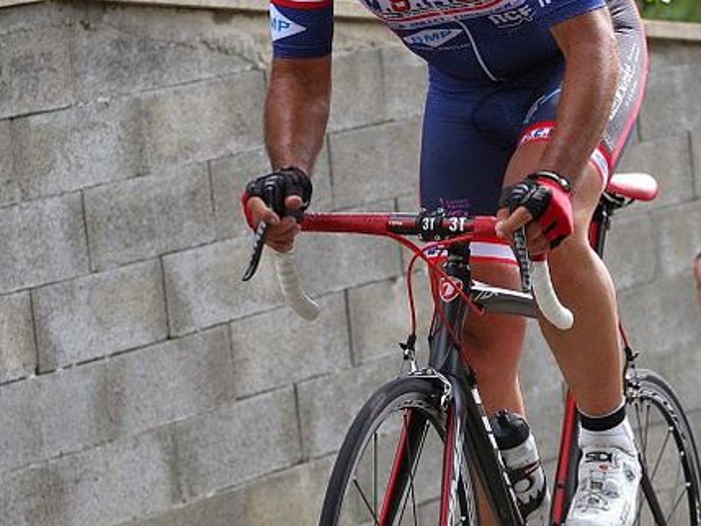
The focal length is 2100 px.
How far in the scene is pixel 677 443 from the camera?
216 inches

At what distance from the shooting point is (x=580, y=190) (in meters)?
4.63

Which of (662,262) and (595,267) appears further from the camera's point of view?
(662,262)

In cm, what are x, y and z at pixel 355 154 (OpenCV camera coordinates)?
(2, -42, 813)

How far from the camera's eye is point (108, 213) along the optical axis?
731cm

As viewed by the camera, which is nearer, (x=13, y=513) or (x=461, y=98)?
(x=461, y=98)

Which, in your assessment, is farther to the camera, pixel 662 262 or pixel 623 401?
pixel 662 262

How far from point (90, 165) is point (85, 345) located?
617 mm

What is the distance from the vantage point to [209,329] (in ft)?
25.2

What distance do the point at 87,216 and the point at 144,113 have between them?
0.44 meters

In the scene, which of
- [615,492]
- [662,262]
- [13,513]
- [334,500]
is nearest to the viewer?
[334,500]

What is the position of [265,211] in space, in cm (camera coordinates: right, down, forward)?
(-18, -11, 441)

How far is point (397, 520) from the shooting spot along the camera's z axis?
4306 mm

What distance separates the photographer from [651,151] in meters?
9.44

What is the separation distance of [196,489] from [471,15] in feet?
11.1

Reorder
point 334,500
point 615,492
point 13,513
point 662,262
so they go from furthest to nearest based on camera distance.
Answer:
point 662,262
point 13,513
point 615,492
point 334,500

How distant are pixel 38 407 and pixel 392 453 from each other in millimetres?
2989

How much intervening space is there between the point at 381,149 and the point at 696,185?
2.14 meters

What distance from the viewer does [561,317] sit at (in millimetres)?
4267

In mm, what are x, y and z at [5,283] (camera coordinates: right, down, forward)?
(-1139, 66, 7003)

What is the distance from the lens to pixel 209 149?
761cm

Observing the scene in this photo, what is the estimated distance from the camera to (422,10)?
4728mm

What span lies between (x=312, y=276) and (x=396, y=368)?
657 mm
